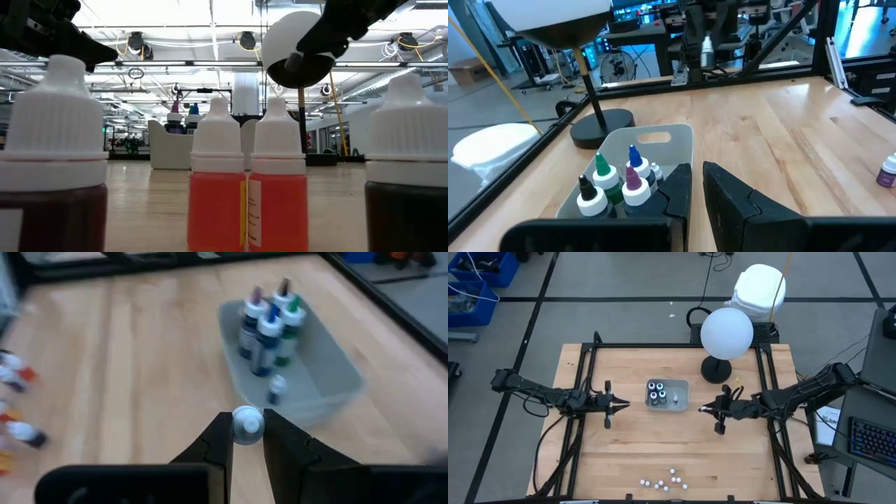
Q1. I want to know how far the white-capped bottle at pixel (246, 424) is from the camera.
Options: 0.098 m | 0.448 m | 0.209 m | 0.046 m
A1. 0.098 m

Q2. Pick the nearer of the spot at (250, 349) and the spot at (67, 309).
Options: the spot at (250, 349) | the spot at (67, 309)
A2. the spot at (250, 349)

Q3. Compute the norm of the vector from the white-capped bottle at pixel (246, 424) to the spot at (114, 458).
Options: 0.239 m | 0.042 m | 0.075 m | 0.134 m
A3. 0.239 m

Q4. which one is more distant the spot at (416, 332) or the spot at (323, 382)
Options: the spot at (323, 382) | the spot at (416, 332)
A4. the spot at (416, 332)

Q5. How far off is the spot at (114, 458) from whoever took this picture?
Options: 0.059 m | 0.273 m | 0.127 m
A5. 0.273 m

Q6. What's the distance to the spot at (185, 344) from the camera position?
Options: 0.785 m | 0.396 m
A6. 0.396 m

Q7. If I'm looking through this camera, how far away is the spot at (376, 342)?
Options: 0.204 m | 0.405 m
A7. 0.405 m

